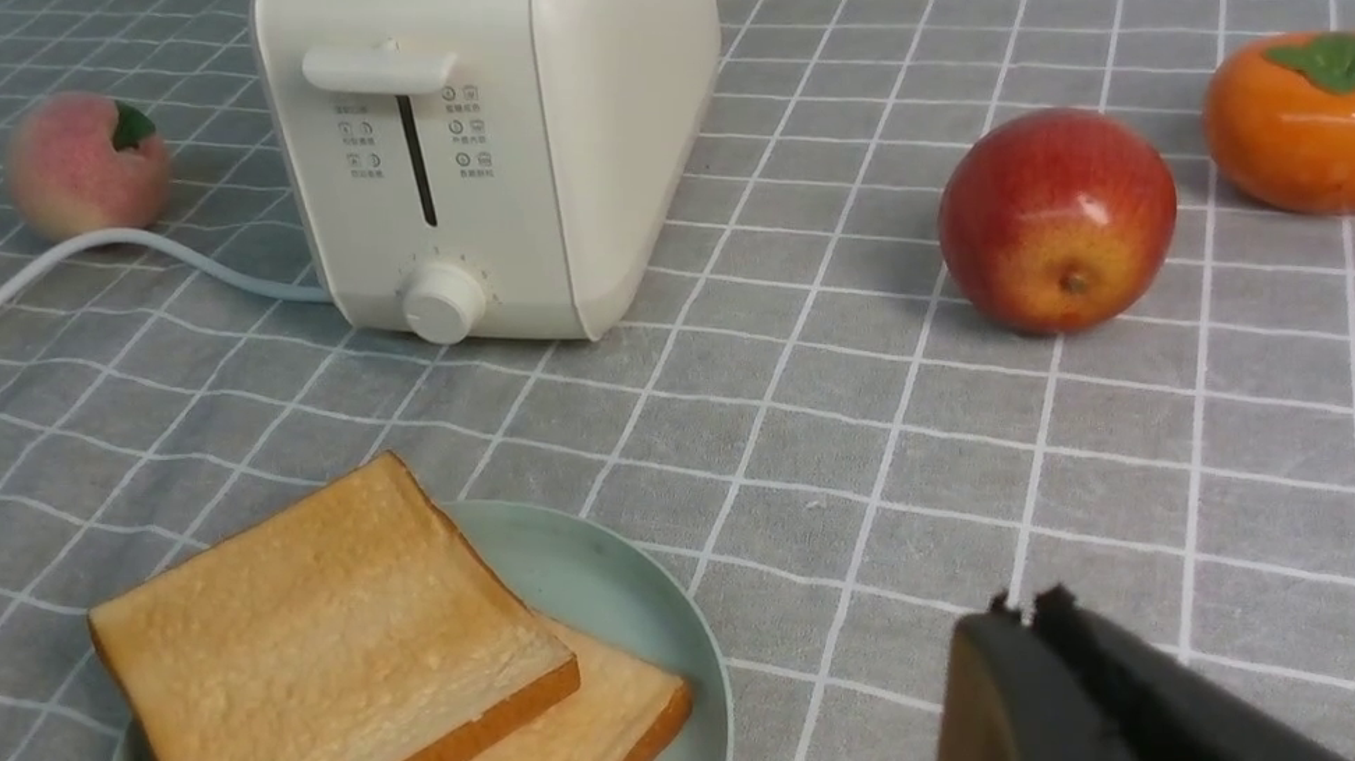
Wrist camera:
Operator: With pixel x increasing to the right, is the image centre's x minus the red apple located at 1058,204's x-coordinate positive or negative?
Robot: negative
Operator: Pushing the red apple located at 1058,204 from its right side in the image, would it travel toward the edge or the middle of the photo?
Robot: the middle
